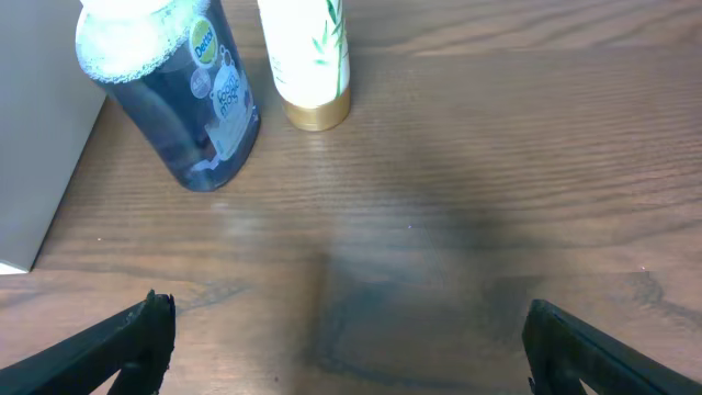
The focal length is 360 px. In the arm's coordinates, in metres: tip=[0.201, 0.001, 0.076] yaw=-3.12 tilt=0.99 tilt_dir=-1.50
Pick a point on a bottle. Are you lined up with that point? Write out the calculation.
Bottle: at (181, 88)
Where the gripper would land, going straight down: (360, 366)
Error right in the picture ~ -0.079 m
Error up in the picture ~ 0.109 m
Picture right, in the arm's axes = (cos(yaw), sin(yaw)) = (cos(-3.12), sin(-3.12)) = (-1.000, -0.022)
Picture up, in the arm's axes = (-sin(yaw), cos(yaw)) = (0.022, -1.000)
Move = error right * picture right + error up * picture up = -0.079 * (-1.000, -0.022) + 0.109 * (0.022, -1.000) = (0.081, -0.107) m
Target = tip + move = (0.201, 0.001) + (0.081, -0.107) = (0.282, -0.106) m
Length of the move = sqrt(0.081**2 + (-0.107)**2) = 0.134 m
Lined up (within 0.02 m)? 0.134 >= 0.02, so no
